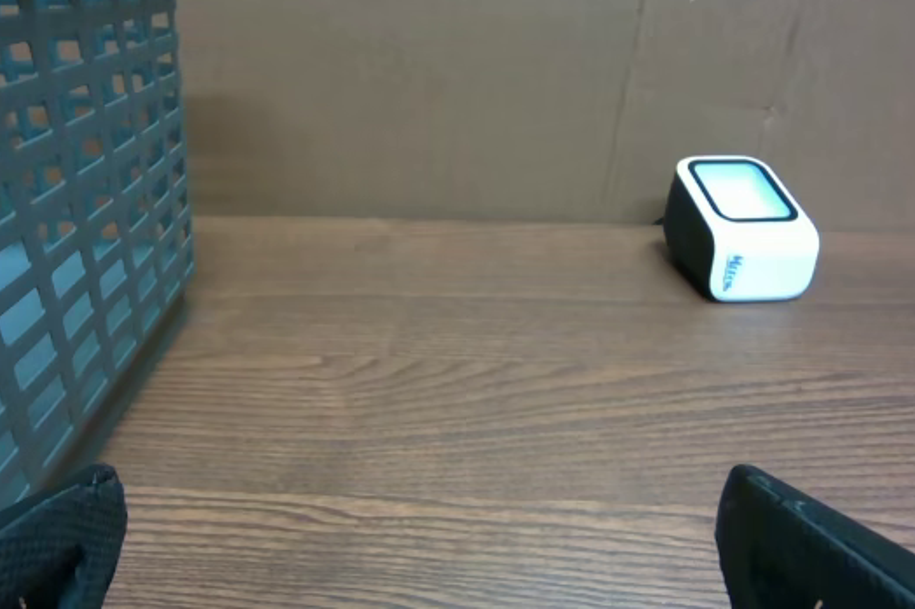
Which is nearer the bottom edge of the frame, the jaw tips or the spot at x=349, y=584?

the spot at x=349, y=584

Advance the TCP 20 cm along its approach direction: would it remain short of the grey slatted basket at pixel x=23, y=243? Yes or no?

no

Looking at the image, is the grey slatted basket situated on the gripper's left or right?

left

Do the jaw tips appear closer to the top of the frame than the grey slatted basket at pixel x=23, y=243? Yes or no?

no

